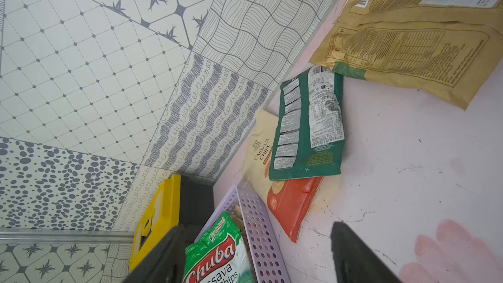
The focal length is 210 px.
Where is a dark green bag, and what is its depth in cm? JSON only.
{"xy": [310, 119], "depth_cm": 45.3}
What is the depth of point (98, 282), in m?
0.747
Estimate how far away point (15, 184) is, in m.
0.624
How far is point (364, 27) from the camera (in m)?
0.404
